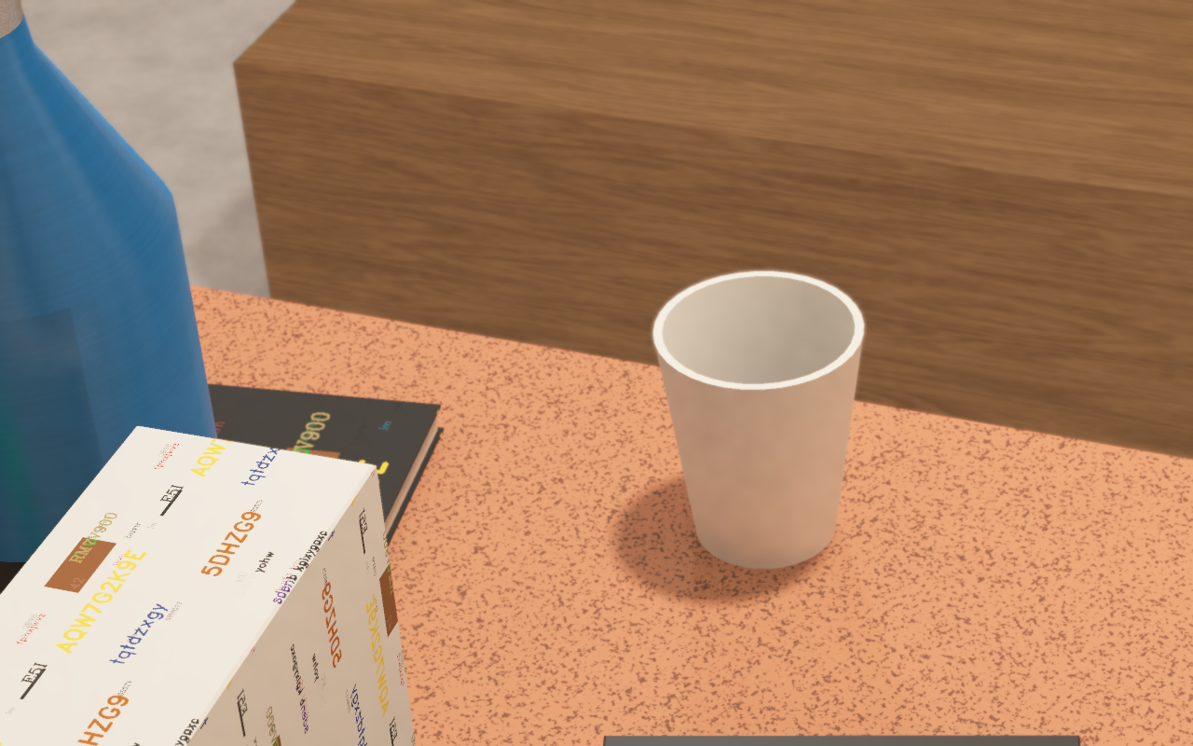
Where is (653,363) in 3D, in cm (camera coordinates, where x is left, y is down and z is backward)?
(-4.6, -0.8, -220.5)

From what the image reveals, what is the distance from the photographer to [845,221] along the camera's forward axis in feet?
6.746

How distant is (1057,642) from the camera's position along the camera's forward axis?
35.96 inches

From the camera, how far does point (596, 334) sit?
2211 mm

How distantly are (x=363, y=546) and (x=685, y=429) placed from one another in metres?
0.279

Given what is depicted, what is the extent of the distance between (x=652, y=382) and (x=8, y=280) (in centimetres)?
40.3

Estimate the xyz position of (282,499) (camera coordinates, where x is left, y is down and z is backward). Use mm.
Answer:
(76, 30, -656)

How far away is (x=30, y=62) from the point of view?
0.692 m

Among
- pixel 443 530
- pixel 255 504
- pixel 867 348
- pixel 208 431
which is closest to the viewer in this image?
pixel 255 504

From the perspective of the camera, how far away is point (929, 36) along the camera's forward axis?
2147mm

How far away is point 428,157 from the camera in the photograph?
85.60 inches

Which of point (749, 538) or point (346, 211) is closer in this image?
point (749, 538)

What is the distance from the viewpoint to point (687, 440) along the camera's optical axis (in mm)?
933

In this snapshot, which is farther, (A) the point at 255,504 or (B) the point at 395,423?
(B) the point at 395,423

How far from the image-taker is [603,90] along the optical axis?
83.06 inches

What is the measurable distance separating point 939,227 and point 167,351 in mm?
1357

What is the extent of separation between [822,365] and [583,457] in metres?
0.108
